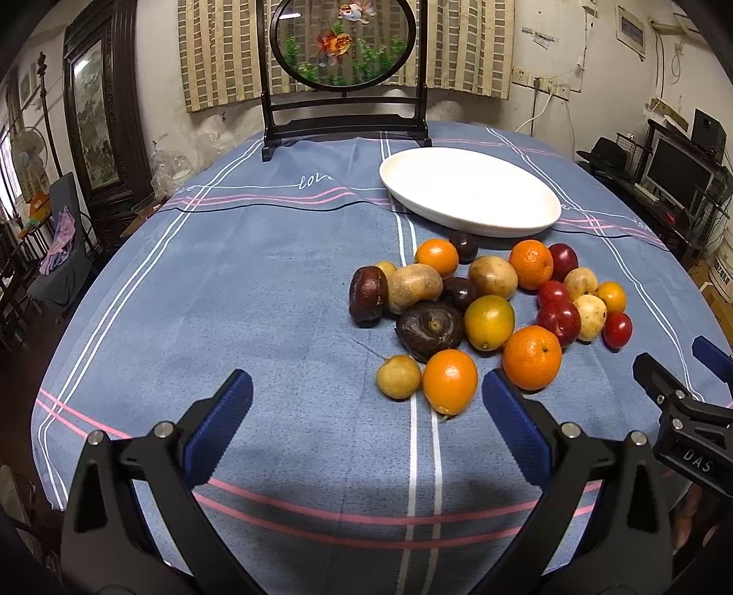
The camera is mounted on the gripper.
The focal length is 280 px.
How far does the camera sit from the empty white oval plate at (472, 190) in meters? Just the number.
0.371

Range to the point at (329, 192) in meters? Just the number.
0.357

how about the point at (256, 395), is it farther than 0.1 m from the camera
Yes.

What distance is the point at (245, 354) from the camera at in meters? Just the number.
0.191

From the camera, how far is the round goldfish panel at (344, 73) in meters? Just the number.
0.465

